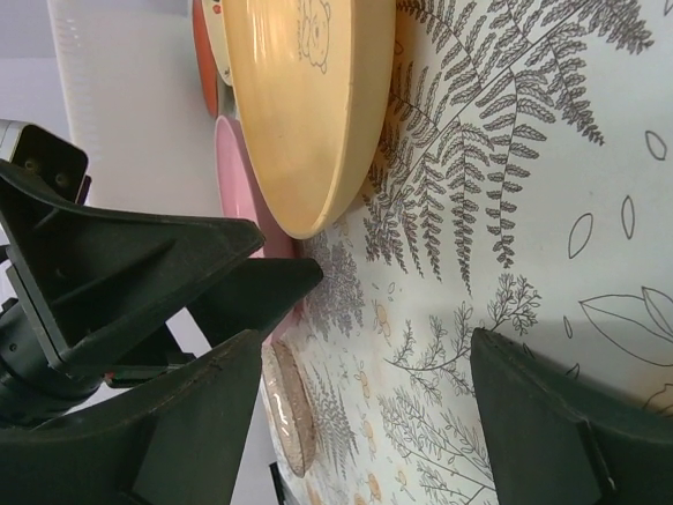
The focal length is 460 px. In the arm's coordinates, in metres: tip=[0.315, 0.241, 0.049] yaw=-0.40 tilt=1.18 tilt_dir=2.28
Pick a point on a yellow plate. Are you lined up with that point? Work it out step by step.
Yellow plate: at (312, 60)
Where the gripper would land, going straight down: (457, 317)
Gap right in the picture ≈ -0.128 m
Gap up in the picture ≈ 0.084 m
Picture right, in the arm's axes = (cos(yaw), sin(yaw)) = (cos(-0.40), sin(-0.40)) = (0.921, -0.389)
Picture up, in the arm's axes = (-sin(yaw), cos(yaw)) = (0.389, 0.921)
Move = gap right · picture right + gap up · picture up = -0.128 · (0.921, -0.389) + 0.084 · (0.389, 0.921) = (-0.085, 0.127) m
Goal = tip + move = (0.315, 0.241) + (-0.085, 0.127) = (0.230, 0.368) m
Length of the move = √((-0.085)² + 0.127²) = 0.153 m
Lined up (within 0.02 m)? 0.153 ≥ 0.02, so no
